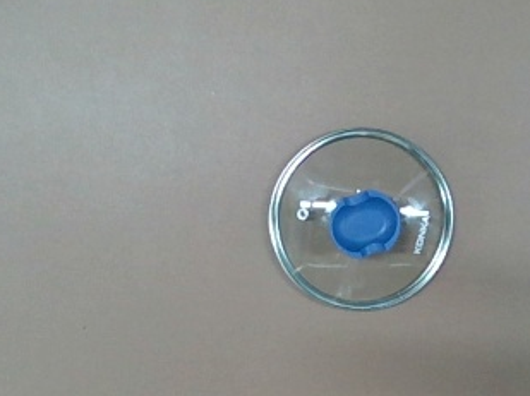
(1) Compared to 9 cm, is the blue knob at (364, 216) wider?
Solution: No
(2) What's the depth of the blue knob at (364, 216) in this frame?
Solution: 577 mm
